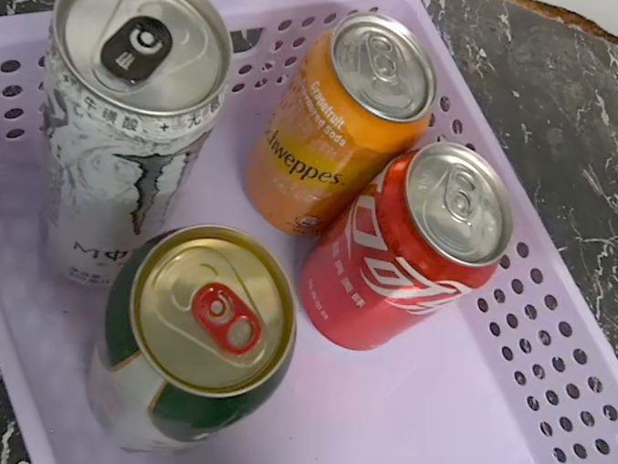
Which way should the gripper drift, left or right, to bump into the green can @ (x=196, y=344)?
left

If a plate must go to the right of both the red can @ (x=415, y=246) and the green can @ (x=196, y=344) in the image, which one must it go beside, the green can @ (x=196, y=344) or the red can @ (x=415, y=246)?
the red can

If someone looks at a mirrored copy of this photo, which side, right or left, should they search for the tall silver can @ (x=141, y=36)?
right

Which way would a fan aimed from the orange can @ (x=354, y=109) at the tall silver can @ (x=141, y=36) push the air, left or right as seen by the camera?
left

If you index the photo as a matrix with rows counted from the top, does the green can @ (x=196, y=344) sit in an earlier row than the red can @ (x=415, y=246)?
no

